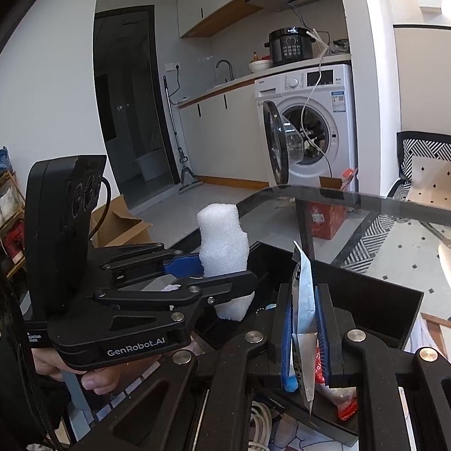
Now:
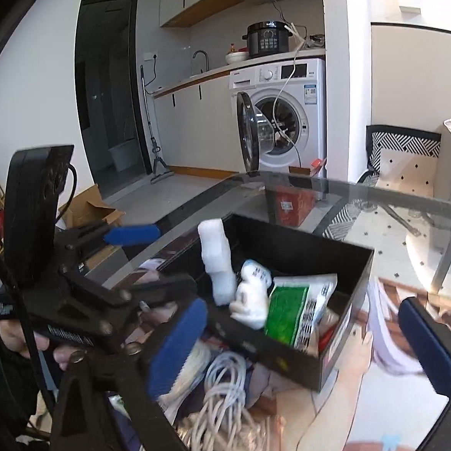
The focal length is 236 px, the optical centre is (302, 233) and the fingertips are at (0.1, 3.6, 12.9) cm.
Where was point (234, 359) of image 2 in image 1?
[258, 409]
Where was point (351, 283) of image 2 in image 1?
[398, 329]
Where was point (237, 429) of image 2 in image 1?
out of view
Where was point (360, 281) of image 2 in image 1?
[409, 330]
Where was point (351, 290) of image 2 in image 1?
[398, 336]
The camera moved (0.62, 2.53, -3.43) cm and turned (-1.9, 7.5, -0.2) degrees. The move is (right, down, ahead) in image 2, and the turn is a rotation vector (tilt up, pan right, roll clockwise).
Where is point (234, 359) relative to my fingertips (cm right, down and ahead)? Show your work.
Same point in image 1: (258, 409)
Lens distortion: too large to triangulate
Depth ≈ 18.5 cm
Right of the camera ≈ -6.2 cm
Down from the camera ≈ 11.4 cm
Offset = (right, down, depth) - fingertips = (-6.2, 11.4, 18.5) - (0.1, 3.6, 12.9) = (-6.3, 7.8, 5.6) cm
Between the fingers? no
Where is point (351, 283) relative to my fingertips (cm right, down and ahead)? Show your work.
Same point in image 1: (398, 329)
Lens distortion: too large to triangulate
Depth ≈ 24.1 cm
Right of the camera = (x - centre x) × depth / focal length = (351 - 302) × 24.1 / 236 = 5.0 cm
Down from the camera = (y - centre y) × depth / focal length = (283 - 233) × 24.1 / 236 = 5.1 cm
Offset = (right, down, depth) - fingertips = (5.0, 5.1, 24.1) - (0.1, 3.6, 12.9) = (4.9, 1.5, 11.2) cm
Between the fingers? no
